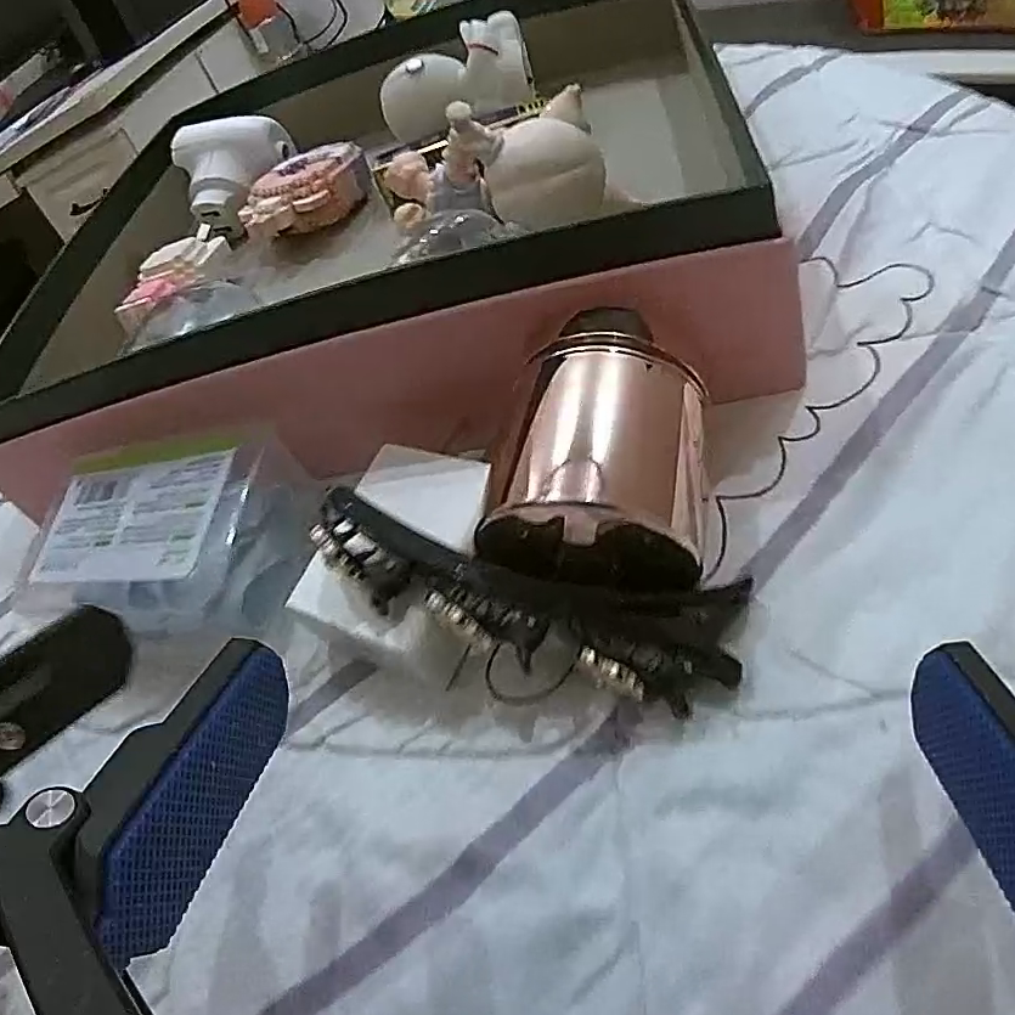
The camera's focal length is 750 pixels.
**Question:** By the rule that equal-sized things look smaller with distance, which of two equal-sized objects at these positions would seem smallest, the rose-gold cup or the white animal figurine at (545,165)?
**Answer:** the white animal figurine

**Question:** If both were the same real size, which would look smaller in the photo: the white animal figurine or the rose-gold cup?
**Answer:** the white animal figurine

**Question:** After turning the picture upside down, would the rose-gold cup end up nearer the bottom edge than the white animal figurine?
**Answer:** no

